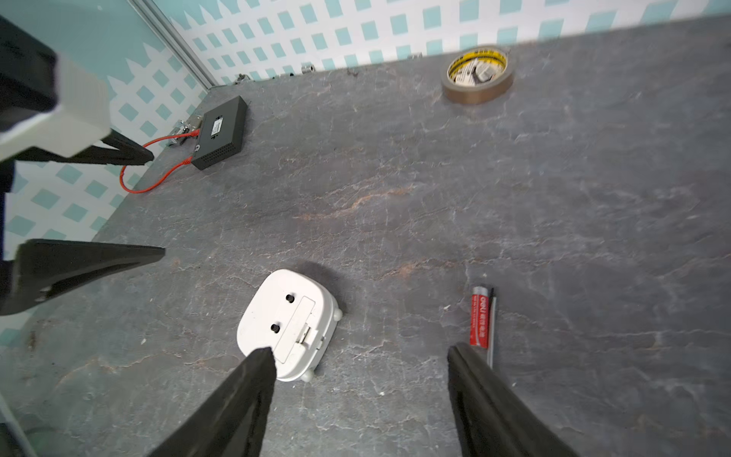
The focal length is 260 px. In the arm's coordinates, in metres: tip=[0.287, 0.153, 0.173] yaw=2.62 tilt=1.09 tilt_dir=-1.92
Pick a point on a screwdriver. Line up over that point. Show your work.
Screwdriver: pixel (491, 329)
Going straight down, the gripper lands at: (422, 392)
Offset right in the picture ~ 0.068 m
Offset up in the picture ~ 0.045 m
Picture right, in the arm's axes = (cos(yaw), sin(yaw)) = (cos(2.62), sin(2.62)) = (-0.867, 0.498)
Picture up, in the arm's axes = (-sin(yaw), cos(yaw)) = (-0.498, -0.867)
Move = offset right * picture right + offset up * picture up = 0.068 * (-0.867, 0.498) + 0.045 * (-0.498, -0.867) = (-0.081, -0.005) m
Goal = tip + move = (0.287, 0.153) + (-0.081, -0.005) = (0.206, 0.148) m
Length of the move = sqrt((-0.081)**2 + (-0.005)**2) = 0.081 m
Lined up already (within 0.02 m)? 0.081 >= 0.02, so no
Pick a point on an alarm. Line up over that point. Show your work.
Alarm: pixel (284, 325)
Going straight down, the gripper lands at: (422, 392)
Offset right in the picture ~ -0.125 m
Offset up in the picture ~ 0.054 m
Picture right, in the arm's axes = (cos(yaw), sin(yaw)) = (cos(2.62), sin(2.62)) = (-0.867, 0.498)
Picture up, in the arm's axes = (-sin(yaw), cos(yaw)) = (-0.498, -0.867)
Move = offset right * picture right + offset up * picture up = -0.125 * (-0.867, 0.498) + 0.054 * (-0.498, -0.867) = (0.081, -0.109) m
Goal = tip + move = (0.287, 0.153) + (0.081, -0.109) = (0.368, 0.044) m
Length of the move = sqrt(0.081**2 + (-0.109)**2) = 0.136 m
Lined up already (within 0.02 m)? 0.136 >= 0.02, so no
